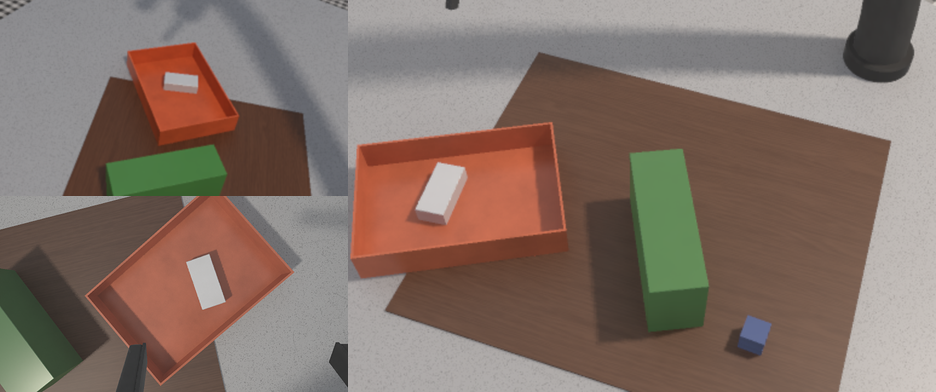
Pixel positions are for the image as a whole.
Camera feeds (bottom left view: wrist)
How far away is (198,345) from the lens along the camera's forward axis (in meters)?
0.379

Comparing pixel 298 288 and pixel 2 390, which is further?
pixel 2 390

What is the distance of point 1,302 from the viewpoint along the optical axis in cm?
32.4

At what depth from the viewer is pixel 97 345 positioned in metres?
0.395

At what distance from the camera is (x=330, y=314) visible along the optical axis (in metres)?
0.375

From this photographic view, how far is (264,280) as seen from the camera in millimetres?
375

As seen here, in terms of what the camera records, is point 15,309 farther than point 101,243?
No

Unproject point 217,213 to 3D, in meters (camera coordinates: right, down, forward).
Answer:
(0.063, -0.117, 0.380)

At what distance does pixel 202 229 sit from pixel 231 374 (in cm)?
21.6

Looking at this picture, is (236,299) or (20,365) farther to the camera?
(236,299)

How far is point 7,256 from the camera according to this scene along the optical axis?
406 millimetres

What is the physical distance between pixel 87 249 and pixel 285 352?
12.99 inches

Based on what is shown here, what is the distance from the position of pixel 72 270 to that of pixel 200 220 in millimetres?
206

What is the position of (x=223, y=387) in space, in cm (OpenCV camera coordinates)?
(7.2, 13.5, 38.2)

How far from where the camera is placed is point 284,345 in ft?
1.243

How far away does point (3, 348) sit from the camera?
0.317 meters

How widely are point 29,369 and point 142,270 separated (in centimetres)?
19.2
